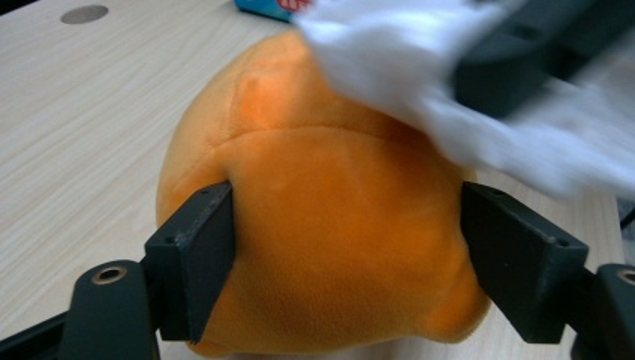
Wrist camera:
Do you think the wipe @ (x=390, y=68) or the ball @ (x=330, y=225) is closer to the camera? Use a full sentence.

Comparing the wipe @ (x=390, y=68) and the ball @ (x=330, y=225), the smaller distance from the camera belongs to the wipe.

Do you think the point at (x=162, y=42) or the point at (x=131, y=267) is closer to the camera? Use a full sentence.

Comparing the point at (x=162, y=42) and the point at (x=131, y=267), the smaller distance from the camera belongs to the point at (x=131, y=267).

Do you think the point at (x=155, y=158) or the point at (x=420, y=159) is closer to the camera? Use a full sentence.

Comparing the point at (x=155, y=158) and the point at (x=420, y=159), the smaller distance from the camera belongs to the point at (x=420, y=159).

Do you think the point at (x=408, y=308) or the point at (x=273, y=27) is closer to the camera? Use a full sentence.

Comparing the point at (x=408, y=308) and the point at (x=273, y=27), the smaller distance from the camera belongs to the point at (x=408, y=308).

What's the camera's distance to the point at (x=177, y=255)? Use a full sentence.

The distance between the lens and the point at (x=177, y=255) is 0.061m.

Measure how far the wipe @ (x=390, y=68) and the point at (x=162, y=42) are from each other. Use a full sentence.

The vector from the wipe @ (x=390, y=68) to the point at (x=162, y=42) has a length of 0.331m.

